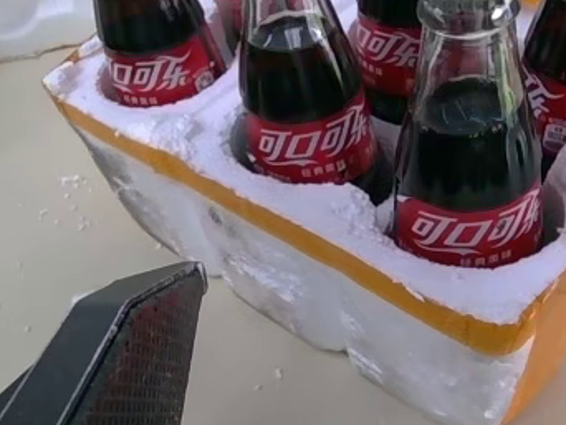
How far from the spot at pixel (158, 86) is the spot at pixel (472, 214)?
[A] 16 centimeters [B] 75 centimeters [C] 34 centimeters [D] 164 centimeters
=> [A]
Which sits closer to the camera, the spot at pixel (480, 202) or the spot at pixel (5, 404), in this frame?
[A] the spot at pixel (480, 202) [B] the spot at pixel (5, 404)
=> [B]
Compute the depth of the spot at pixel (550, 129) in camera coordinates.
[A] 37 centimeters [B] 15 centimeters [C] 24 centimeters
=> [C]
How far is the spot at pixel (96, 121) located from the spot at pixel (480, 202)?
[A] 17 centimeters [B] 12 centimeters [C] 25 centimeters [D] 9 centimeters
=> [A]
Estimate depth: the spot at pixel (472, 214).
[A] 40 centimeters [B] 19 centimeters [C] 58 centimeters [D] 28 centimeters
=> [B]
